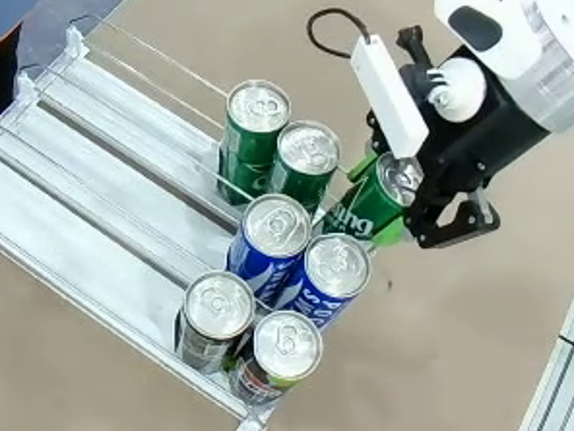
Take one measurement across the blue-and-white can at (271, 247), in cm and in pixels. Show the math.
True size: about 4.8 cm
Endpoints: (240, 230), (297, 262)
Apparent size = sqrt((297 - 240)^2 + (262 - 230)^2) = 65 px
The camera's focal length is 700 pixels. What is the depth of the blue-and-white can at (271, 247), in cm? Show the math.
Distance from the camera = focal length * true size / apparent size = 700 * 4.8 / 65 = 51.7 cm
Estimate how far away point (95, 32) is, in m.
0.720
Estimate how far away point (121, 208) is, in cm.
64.4
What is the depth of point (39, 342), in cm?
59.7
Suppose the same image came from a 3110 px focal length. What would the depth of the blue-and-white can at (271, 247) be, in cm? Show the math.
Distance from the camera = focal length * true size / apparent size = 3110 * 4.8 / 65 = 229.7 cm
